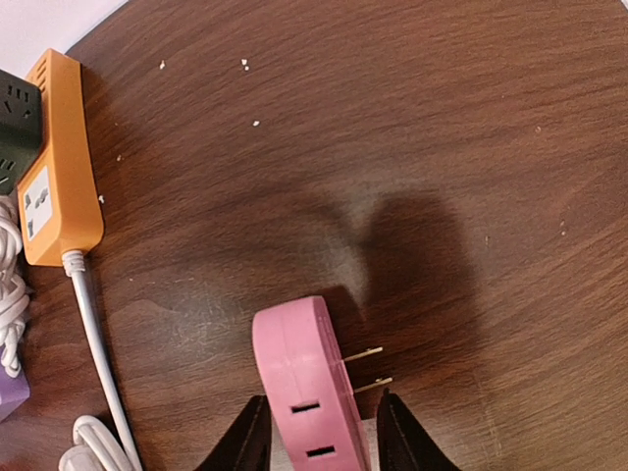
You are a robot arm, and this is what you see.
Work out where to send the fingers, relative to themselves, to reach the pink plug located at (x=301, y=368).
6 mm left, 20 mm up, 0 mm forward
